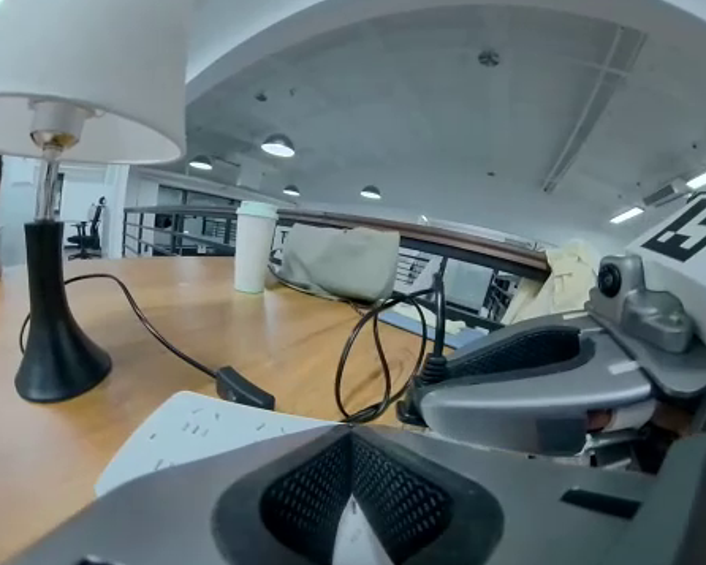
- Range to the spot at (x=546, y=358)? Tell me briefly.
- Looks like 10.7 centimetres.
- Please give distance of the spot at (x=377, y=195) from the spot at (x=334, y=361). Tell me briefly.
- Around 561.6 centimetres, point to point.
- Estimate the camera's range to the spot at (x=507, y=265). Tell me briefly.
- 59.5 centimetres, roughly.
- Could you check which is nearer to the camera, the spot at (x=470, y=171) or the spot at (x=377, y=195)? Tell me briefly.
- Going with the spot at (x=470, y=171).
